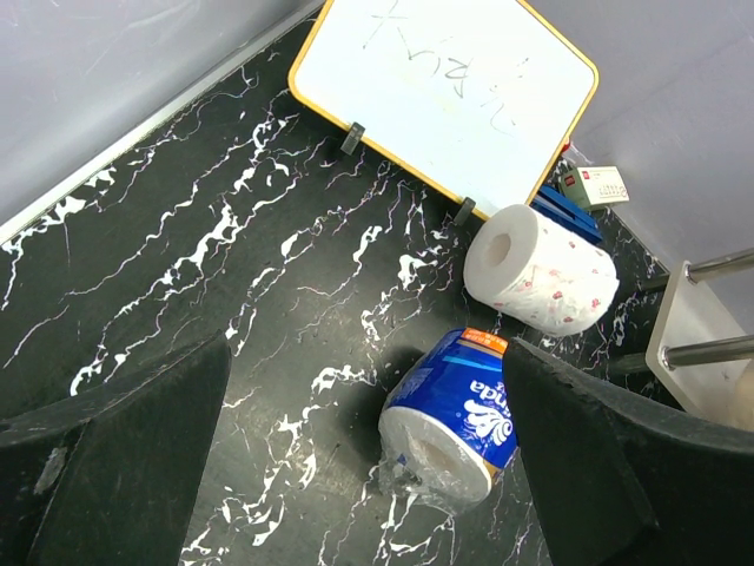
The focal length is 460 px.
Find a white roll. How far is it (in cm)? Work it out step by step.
Location: (530, 268)
Edge pixels: (476, 238), (604, 313)
Size in the image = sqrt((604 - 476)^2 + (313 - 238)^2) = 148 px
Real size ≈ 15.2 cm
Depth = focal length * real size / size in the image = 460 * 15.2 / 148 = 47.2 cm
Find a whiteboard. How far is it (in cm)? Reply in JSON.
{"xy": [469, 93], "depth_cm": 48.0}
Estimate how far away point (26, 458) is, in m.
0.063
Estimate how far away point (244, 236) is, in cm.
40.2
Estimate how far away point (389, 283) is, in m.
0.463
